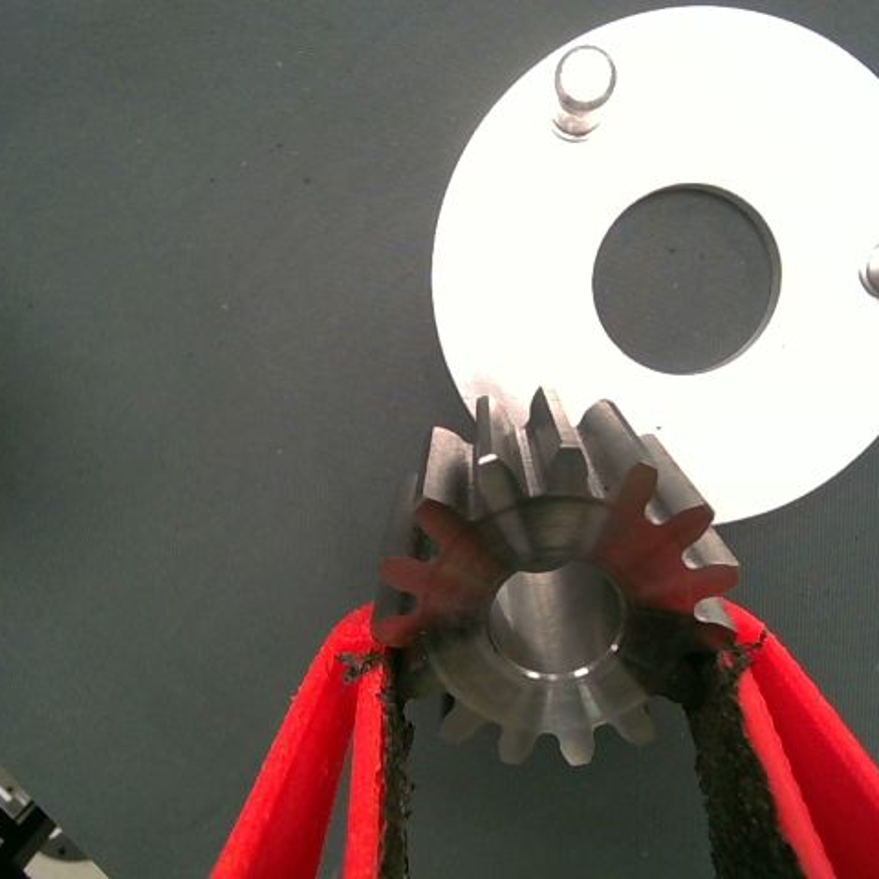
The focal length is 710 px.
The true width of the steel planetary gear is 0.040 m.
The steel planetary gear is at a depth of 0.078 m.
